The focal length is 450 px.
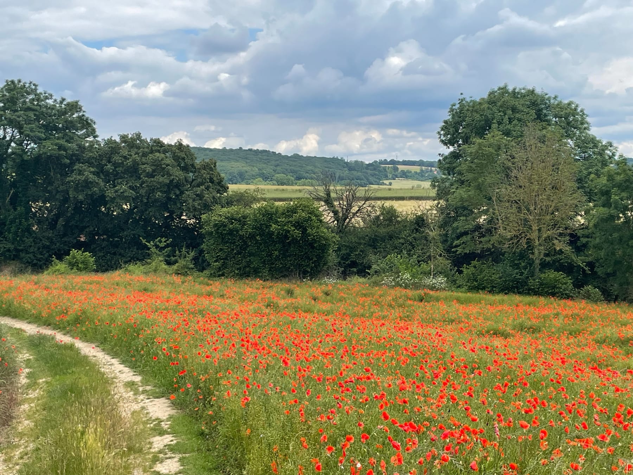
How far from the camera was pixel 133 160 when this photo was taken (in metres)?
39.2

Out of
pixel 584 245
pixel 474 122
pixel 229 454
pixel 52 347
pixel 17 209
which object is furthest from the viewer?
pixel 17 209

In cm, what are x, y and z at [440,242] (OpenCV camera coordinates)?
(922, 35, 3375)

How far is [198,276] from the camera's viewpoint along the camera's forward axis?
31250 mm

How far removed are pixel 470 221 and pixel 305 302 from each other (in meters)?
17.2

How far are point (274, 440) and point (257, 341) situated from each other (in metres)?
4.03

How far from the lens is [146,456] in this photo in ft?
21.9

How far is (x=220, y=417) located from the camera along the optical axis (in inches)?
276

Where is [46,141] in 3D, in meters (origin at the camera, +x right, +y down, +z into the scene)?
(-22.59, -7.99, 37.97)

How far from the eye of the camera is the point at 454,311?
1778 centimetres

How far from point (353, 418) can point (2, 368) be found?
8.31 m

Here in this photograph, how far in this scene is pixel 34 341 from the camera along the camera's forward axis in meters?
13.0

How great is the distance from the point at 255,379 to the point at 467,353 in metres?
4.57

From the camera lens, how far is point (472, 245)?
31.7 meters

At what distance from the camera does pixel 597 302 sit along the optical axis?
78.7ft

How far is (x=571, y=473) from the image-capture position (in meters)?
4.29

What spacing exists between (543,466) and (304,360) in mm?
4504

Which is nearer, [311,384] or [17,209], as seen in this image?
[311,384]

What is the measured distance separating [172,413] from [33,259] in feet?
129

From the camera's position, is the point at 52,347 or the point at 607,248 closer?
the point at 52,347

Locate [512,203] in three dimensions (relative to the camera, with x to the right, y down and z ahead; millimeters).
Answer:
(12308, -2134, 28531)

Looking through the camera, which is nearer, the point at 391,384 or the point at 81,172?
the point at 391,384

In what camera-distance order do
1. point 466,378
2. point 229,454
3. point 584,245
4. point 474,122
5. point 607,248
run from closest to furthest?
1. point 229,454
2. point 466,378
3. point 607,248
4. point 584,245
5. point 474,122
